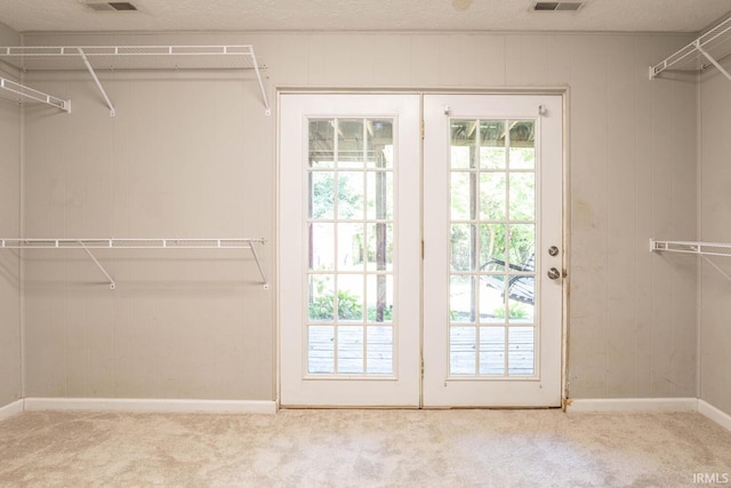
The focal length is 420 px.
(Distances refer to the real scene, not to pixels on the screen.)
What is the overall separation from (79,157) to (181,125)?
0.66 meters

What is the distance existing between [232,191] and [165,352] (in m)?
1.08

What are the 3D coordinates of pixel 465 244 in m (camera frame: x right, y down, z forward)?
(0.62, 0.00, 2.62)

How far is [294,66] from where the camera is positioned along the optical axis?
2.57 metres

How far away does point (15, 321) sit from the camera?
2561mm

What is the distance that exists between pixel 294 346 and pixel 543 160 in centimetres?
192

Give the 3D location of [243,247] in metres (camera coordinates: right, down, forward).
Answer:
(-0.74, 0.02, 2.57)

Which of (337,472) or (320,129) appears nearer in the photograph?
(337,472)

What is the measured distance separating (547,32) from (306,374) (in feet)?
8.40

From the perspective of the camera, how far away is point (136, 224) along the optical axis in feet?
8.49

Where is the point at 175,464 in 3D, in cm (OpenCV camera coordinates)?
(-91, 105, 201)

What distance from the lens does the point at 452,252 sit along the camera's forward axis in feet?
8.62

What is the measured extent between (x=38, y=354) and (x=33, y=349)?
46 millimetres

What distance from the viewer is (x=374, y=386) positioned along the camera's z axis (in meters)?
2.62

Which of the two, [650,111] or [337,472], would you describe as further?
[650,111]

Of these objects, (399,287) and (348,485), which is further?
(399,287)

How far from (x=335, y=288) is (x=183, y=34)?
5.92ft

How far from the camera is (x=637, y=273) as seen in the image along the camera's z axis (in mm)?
2584

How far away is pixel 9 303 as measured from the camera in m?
2.53

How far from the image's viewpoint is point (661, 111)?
2564 mm

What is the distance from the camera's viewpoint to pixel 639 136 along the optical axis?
8.42 feet
